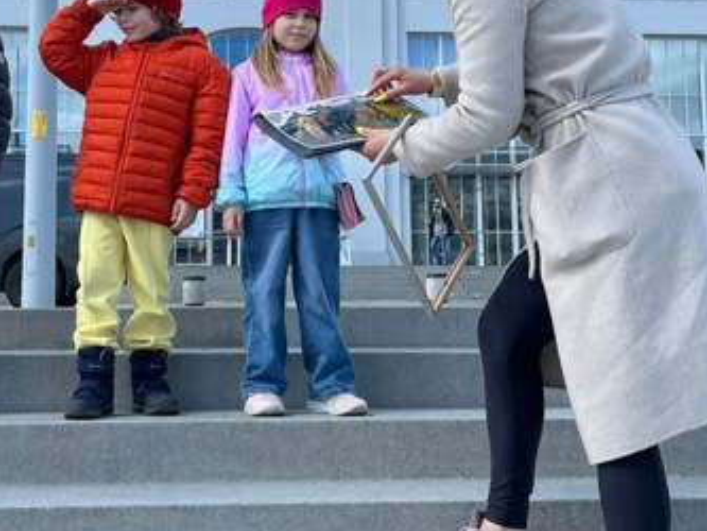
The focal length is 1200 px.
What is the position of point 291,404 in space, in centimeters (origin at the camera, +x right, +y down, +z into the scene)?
(-23, 50, 442)

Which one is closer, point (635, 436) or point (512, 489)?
point (635, 436)

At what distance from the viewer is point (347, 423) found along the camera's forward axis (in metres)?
3.84

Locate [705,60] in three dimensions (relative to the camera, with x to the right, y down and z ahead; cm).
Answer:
(948, -556, 3276)

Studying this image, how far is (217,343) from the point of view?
4.94 m

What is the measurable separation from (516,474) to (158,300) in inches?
59.7

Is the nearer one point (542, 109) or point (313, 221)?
point (542, 109)

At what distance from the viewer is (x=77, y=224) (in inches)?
386

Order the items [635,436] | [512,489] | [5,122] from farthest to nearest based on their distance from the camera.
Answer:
[5,122] > [512,489] > [635,436]

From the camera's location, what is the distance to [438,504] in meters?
3.45

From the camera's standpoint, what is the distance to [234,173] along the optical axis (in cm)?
440

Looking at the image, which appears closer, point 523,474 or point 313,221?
point 523,474

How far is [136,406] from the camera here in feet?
13.4

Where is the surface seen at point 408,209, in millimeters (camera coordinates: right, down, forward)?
(1388, -1452, 30767)

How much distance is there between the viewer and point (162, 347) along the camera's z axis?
4.11m

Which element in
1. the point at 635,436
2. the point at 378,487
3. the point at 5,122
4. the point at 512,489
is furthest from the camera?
the point at 5,122

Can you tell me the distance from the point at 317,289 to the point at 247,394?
1.43 ft

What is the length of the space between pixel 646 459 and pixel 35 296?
13.5 feet

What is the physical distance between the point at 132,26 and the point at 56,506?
6.07 feet

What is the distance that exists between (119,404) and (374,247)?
25875 mm

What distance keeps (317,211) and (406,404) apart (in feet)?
2.63

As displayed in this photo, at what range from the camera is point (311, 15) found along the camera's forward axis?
14.4 feet

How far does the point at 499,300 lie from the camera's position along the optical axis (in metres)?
3.00
